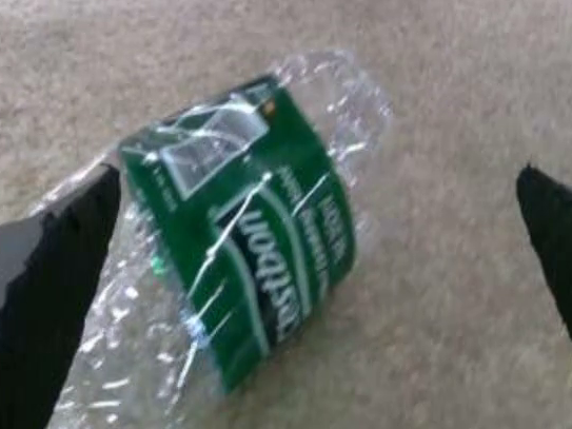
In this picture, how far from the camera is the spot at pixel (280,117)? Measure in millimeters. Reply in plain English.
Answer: 159 mm from the camera.
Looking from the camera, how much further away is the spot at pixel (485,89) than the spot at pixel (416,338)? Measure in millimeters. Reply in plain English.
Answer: 89 mm.
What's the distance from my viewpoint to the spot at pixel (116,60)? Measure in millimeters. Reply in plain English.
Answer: Roughly 299 mm from the viewpoint.
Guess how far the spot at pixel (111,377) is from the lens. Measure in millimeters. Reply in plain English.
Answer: 176 mm.
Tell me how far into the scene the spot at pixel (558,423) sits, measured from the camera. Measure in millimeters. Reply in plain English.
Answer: It's 163 mm away.
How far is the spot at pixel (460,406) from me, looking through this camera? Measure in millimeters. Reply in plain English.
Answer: 167 mm or so.
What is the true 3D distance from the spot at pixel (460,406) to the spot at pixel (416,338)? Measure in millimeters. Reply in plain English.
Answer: Looks like 23 mm.
